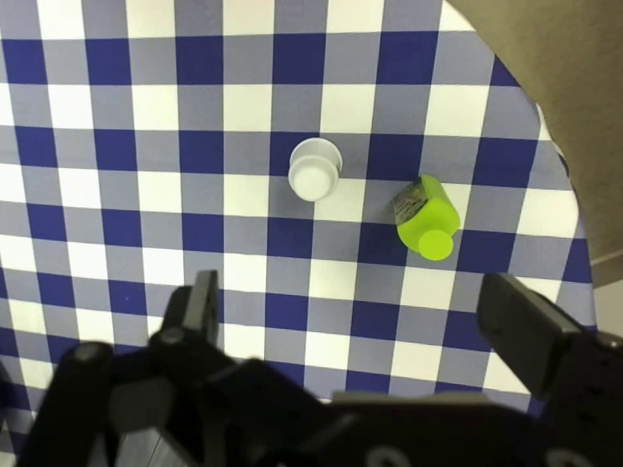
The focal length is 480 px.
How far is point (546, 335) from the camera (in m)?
0.12
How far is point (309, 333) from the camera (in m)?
0.50
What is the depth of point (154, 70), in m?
0.43
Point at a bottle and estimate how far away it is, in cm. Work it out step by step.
Location: (427, 221)
Edges: (398, 235), (452, 205)
Size in pixels = sqrt((452 - 398)^2 + (235 - 205)^2) = 62 px
Actual size: about 4.3 cm
Depth = focal length * actual size / size in pixels = 480 * 4.3 / 62 = 33.3 cm
